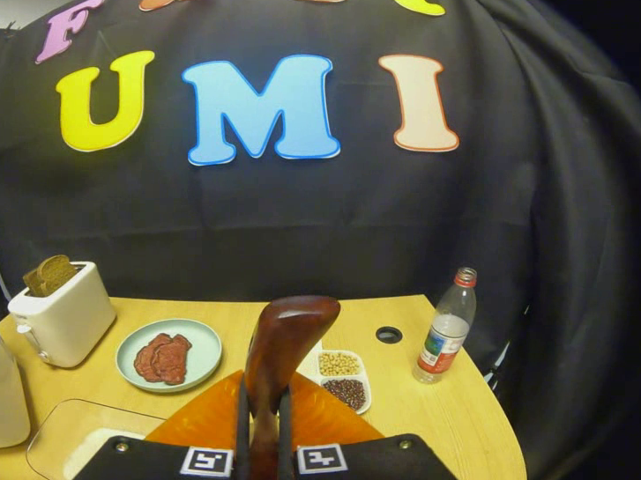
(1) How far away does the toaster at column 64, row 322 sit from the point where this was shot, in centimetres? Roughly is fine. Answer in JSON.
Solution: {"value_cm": 32}
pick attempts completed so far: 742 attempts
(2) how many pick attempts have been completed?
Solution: 742 attempts
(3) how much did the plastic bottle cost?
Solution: can't tell from the photo
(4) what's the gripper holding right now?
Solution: it's holding something with a glossy dark reddish-brown handle.
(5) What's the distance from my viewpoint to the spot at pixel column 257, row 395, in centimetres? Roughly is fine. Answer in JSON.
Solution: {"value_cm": 10}
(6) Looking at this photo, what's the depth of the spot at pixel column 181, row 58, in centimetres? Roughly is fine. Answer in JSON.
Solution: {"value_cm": 50}
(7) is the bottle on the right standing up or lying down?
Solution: standing upright
